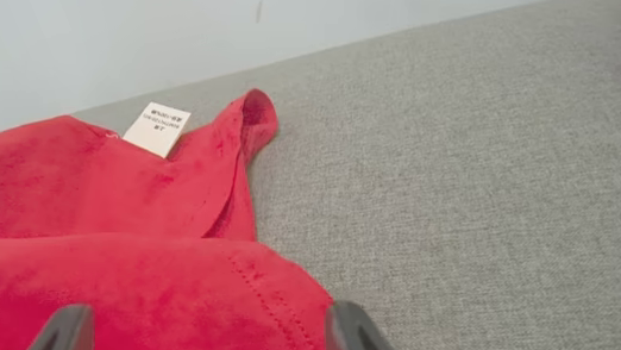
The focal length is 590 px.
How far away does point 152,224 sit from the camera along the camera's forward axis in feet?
0.816

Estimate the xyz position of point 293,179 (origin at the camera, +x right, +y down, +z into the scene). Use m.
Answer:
(-0.008, 0.002, 0.263)

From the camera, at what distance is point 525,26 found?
1.217 ft

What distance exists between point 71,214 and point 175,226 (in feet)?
0.178

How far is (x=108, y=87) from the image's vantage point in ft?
2.073

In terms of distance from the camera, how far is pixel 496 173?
23.7 centimetres

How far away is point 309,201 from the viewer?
0.245m

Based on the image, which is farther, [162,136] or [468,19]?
[468,19]

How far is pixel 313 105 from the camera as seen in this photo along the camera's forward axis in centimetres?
33.0

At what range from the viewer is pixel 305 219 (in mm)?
235

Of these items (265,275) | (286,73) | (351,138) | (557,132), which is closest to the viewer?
(265,275)

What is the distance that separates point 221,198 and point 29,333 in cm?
10.1

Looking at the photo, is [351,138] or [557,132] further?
[351,138]

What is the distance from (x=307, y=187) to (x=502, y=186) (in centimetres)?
7.5

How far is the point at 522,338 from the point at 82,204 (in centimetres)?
19.2

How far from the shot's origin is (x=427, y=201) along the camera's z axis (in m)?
0.230

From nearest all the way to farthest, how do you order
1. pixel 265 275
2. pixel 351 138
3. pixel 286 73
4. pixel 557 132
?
pixel 265 275 → pixel 557 132 → pixel 351 138 → pixel 286 73

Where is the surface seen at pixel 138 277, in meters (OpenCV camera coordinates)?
(-0.052, 0.030, 0.171)

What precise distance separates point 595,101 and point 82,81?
51.3 cm

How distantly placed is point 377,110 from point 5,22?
47.4 cm

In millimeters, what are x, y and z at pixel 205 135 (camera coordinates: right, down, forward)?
(-52, -19, 293)

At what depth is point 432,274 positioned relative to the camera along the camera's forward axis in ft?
0.645
